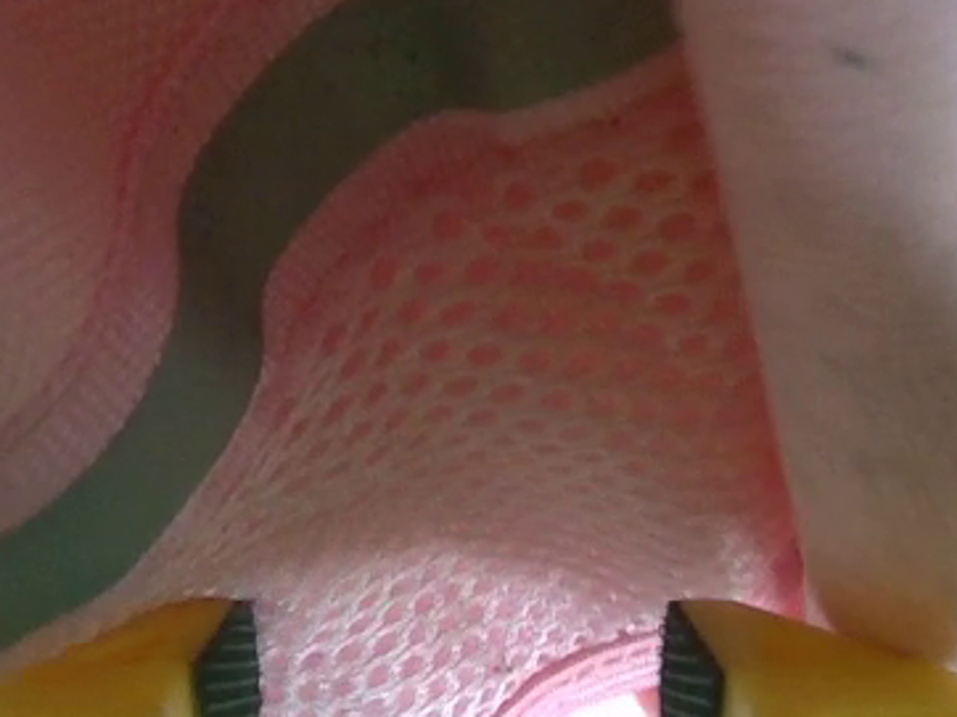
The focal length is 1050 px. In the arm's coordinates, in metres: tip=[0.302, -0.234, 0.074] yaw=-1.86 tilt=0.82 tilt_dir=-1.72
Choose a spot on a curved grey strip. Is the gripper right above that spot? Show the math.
Curved grey strip: at (239, 239)
Where the gripper would land: (429, 631)
Error right in the picture ≈ -0.009 m
Error up in the picture ≈ 0.038 m
Picture right, in the arm's axes = (cos(yaw), sin(yaw)) = (cos(-1.86), sin(-1.86)) = (-0.285, -0.958)
Picture up, in the arm's axes = (-sin(yaw), cos(yaw)) = (0.958, -0.285)
Move = error right × picture right + error up × picture up = -0.009 × (-0.285, -0.958) + 0.038 × (0.958, -0.285) = (0.039, -0.002) m
Target = tip + move = (0.302, -0.234) + (0.039, -0.002) = (0.341, -0.236) m
Length of the move = √(0.039² + (-0.002)²) = 0.039 m
Lined up (within 0.02 m)? 0.039 ≥ 0.02, so no
